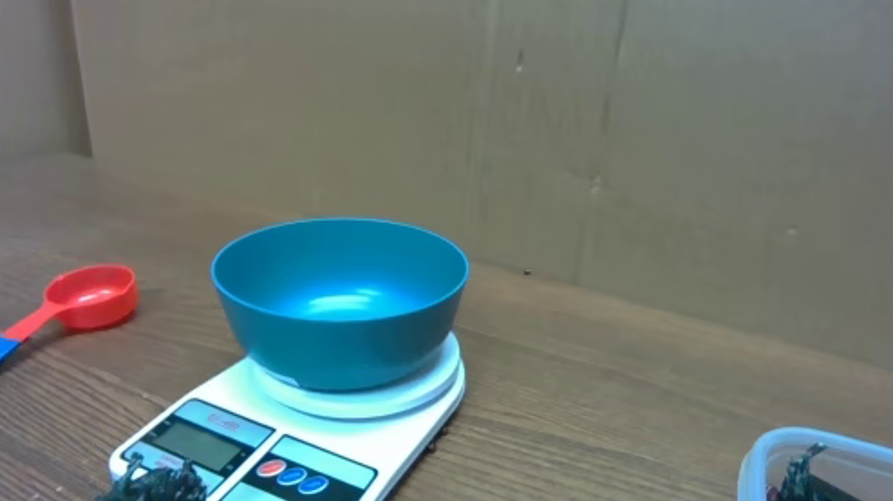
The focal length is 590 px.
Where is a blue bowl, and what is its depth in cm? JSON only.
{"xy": [338, 288], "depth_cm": 46.0}
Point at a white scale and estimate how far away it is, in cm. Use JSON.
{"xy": [302, 456], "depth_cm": 33.9}
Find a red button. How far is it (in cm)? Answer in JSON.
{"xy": [270, 469], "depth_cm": 32.9}
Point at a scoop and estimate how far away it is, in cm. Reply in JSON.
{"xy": [89, 295], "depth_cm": 48.9}
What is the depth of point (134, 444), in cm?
34.0
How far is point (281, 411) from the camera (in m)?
0.369
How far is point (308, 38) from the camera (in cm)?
69.2
